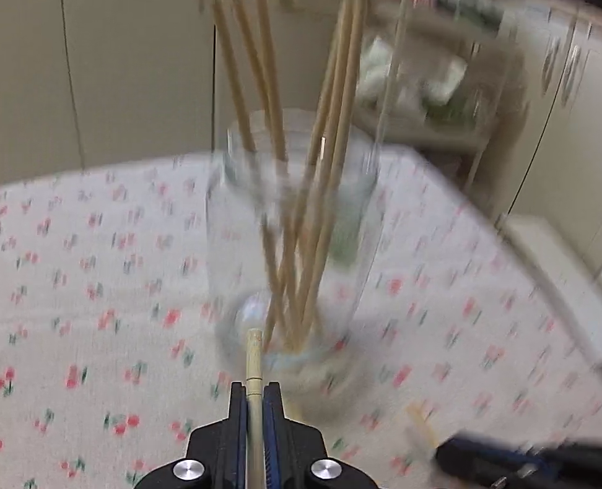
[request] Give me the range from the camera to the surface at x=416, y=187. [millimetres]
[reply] 400 millimetres
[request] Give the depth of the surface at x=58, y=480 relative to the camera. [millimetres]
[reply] 130 millimetres
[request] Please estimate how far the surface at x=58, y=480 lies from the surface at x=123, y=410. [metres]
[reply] 0.053 metres
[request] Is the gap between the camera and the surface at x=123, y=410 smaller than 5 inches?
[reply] no
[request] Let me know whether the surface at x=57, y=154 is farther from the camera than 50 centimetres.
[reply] yes
